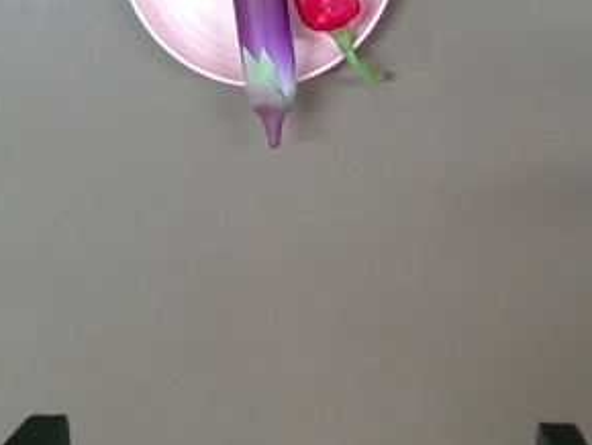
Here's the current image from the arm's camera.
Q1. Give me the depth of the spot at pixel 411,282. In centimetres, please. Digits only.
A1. 62.7

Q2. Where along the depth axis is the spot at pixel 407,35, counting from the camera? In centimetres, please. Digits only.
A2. 57.2

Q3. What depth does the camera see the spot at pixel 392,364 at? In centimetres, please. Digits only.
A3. 65.0

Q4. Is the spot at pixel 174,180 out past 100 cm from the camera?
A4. No

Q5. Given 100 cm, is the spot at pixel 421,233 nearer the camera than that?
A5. Yes

